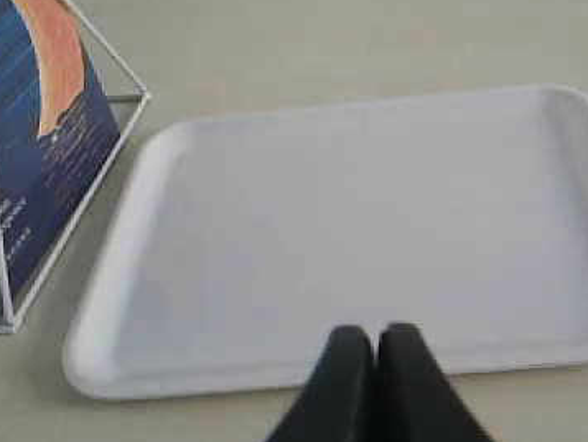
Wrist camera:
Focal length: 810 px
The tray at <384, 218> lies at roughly 40.6 cm from the camera.
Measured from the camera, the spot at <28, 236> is 43.1 cm away.
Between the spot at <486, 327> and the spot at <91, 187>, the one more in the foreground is the spot at <486, 327>.
